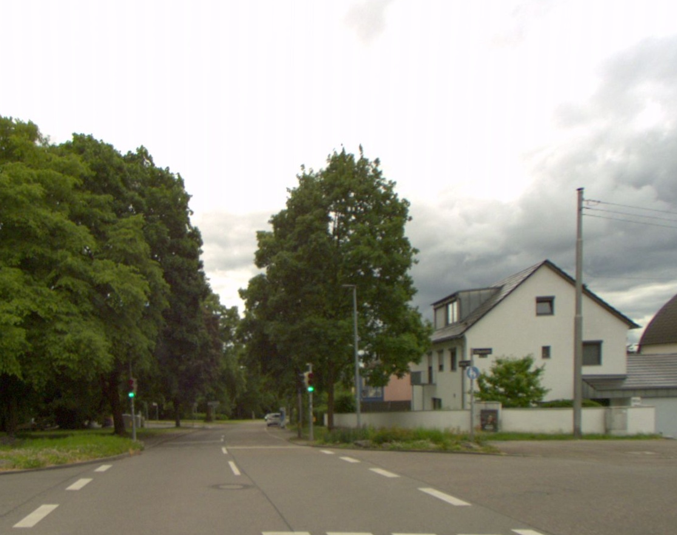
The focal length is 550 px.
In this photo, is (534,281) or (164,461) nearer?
(164,461)

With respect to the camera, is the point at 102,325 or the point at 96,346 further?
the point at 102,325

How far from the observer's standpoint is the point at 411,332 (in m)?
28.5

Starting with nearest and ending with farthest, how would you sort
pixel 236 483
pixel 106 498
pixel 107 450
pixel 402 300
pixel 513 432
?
pixel 106 498, pixel 236 483, pixel 107 450, pixel 513 432, pixel 402 300

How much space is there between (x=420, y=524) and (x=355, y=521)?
85cm

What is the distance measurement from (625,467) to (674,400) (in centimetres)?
1939

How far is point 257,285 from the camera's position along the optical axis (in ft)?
139

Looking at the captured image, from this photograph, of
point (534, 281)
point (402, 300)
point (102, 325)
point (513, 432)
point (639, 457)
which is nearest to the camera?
point (639, 457)

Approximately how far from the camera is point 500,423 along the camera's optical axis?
78.3 feet

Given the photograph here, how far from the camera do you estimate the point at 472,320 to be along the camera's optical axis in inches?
1357

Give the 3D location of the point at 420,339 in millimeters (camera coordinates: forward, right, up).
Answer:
(29191, 3770, -3603)

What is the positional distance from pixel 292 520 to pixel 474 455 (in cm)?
1098

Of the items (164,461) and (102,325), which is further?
(102,325)

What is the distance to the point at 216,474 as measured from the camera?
12085 millimetres

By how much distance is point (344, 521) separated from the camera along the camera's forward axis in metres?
7.43

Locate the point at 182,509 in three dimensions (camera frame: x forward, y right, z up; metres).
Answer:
(7.57, -2.29, -3.56)

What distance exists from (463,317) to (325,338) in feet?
33.4

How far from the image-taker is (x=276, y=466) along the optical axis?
558 inches

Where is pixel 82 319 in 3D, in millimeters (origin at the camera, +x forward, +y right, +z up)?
(19527, -9580, -1629)

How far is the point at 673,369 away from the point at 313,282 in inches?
815

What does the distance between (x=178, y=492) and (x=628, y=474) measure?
10.2m

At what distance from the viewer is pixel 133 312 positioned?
20.9 metres

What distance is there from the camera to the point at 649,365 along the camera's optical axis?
34.6 metres
